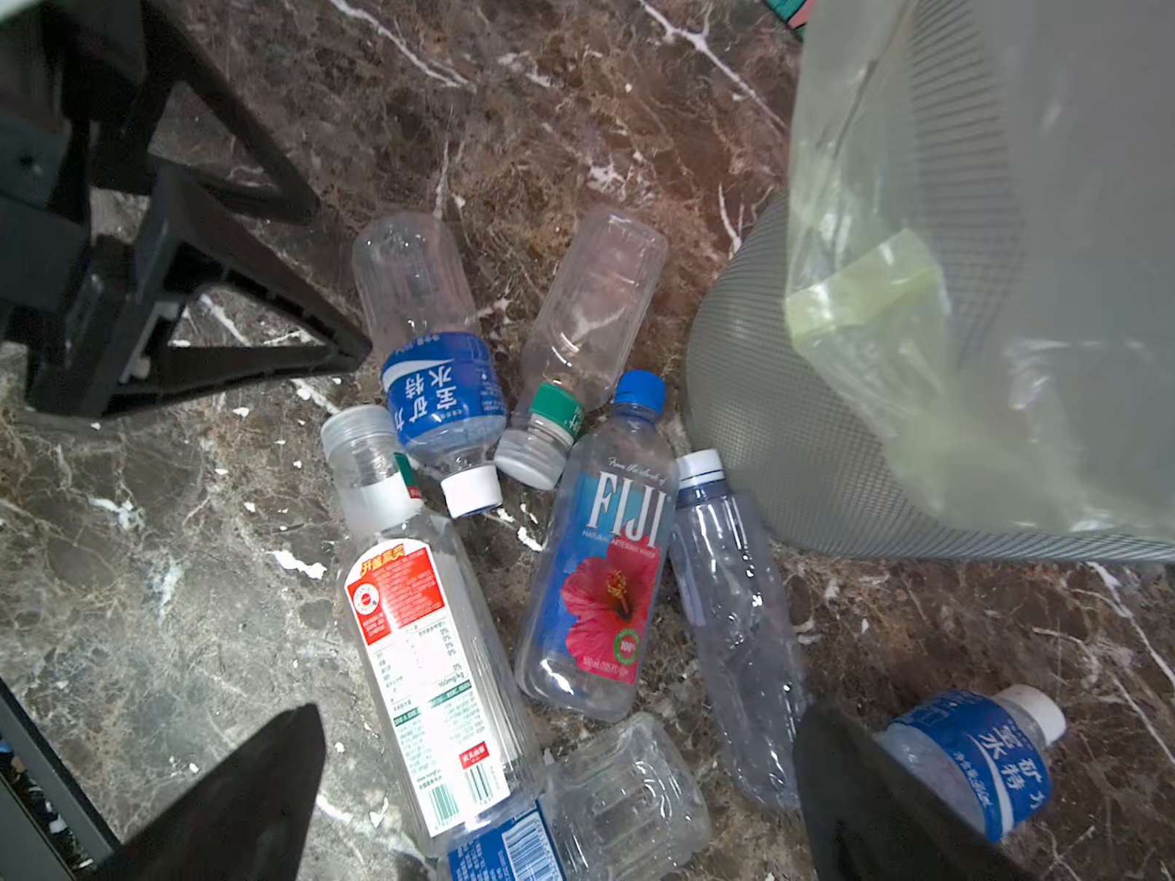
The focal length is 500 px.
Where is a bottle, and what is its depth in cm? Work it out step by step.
Location: (725, 567)
Endpoints: (696, 644), (789, 619)
Span in pixels = sqrt((789 - 696)^2 + (644 - 619)^2) = 96 px
True span: about 5.2 cm
Distance = focal length * true span / span in pixels = 500 * 5.2 / 96 = 27.1 cm
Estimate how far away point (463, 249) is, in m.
0.346
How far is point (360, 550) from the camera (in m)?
0.243
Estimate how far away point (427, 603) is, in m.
0.231
